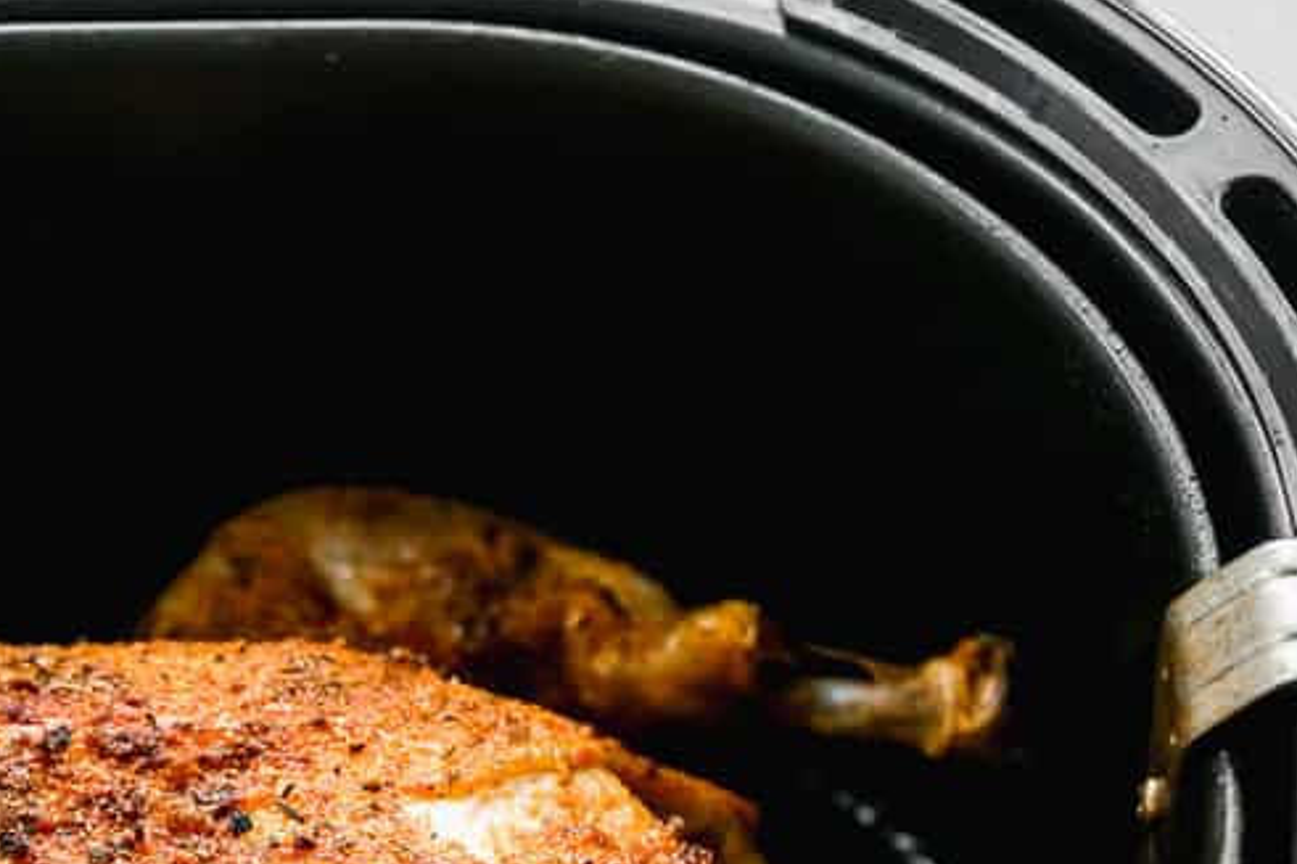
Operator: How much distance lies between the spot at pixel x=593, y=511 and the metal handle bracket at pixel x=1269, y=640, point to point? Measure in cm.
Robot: Measured point to point, the spot at pixel x=593, y=511 and the metal handle bracket at pixel x=1269, y=640 are 14.5 cm apart.
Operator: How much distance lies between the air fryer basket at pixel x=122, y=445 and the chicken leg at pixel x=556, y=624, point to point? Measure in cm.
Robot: Measured point to point, the air fryer basket at pixel x=122, y=445 and the chicken leg at pixel x=556, y=624 are 6.7 cm apart.
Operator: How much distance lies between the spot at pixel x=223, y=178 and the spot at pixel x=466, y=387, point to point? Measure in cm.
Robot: Measured point to point, the spot at pixel x=223, y=178 and the spot at pixel x=466, y=387 are 4.5 cm apart.
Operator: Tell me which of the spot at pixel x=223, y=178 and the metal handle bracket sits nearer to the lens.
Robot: Looking at the spot at pixel x=223, y=178 and the metal handle bracket, the camera sits closer to the metal handle bracket.
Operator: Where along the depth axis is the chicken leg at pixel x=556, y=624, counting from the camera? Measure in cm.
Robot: The chicken leg at pixel x=556, y=624 sits 62.7 cm from the camera.
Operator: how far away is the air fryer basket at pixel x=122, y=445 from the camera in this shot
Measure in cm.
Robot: From where the picture was taken, the air fryer basket at pixel x=122, y=445 is about 65.6 cm away.
